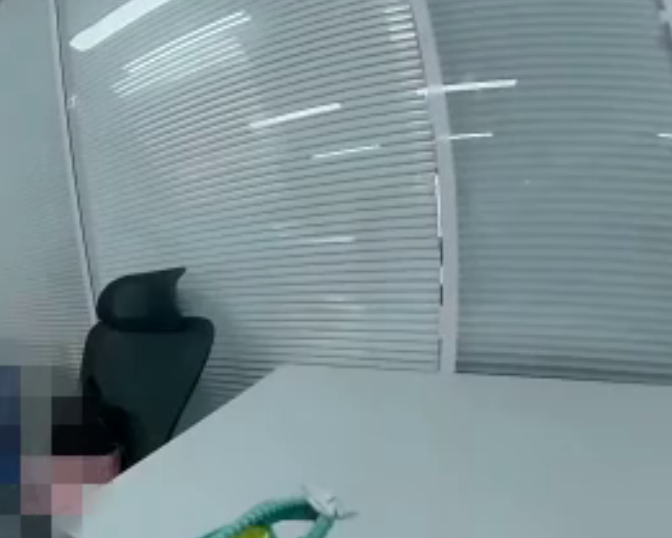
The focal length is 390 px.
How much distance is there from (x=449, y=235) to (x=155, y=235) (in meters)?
0.77

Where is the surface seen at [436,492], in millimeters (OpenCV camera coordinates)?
(130, 245, 417)

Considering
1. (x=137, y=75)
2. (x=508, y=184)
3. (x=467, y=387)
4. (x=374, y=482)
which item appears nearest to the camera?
(x=374, y=482)

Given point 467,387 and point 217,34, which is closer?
point 467,387

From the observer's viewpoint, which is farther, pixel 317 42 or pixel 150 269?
pixel 150 269

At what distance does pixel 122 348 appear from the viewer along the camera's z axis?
0.93 m

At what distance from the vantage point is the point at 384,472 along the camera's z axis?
0.46 metres

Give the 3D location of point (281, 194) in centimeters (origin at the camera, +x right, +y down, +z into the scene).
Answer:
(-12.4, -18.1, 96.7)

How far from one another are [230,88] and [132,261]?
57.2 cm

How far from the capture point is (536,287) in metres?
0.85

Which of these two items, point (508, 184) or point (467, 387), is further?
point (508, 184)

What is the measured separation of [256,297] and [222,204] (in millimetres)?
258

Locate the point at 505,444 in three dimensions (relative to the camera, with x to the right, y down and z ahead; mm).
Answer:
(254, 229, 534)

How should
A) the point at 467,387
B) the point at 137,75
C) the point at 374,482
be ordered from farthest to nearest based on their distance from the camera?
the point at 137,75 > the point at 467,387 > the point at 374,482

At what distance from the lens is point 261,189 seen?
98.1 centimetres

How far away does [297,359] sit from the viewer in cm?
97.2

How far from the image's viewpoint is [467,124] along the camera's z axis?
87.3 cm

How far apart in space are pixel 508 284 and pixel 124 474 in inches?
32.26

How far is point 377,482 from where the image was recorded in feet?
1.43

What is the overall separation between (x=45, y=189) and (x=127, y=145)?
448 mm

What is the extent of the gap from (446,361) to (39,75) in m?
1.62

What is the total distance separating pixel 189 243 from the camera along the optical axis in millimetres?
1041

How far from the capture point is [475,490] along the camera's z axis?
42.0 cm
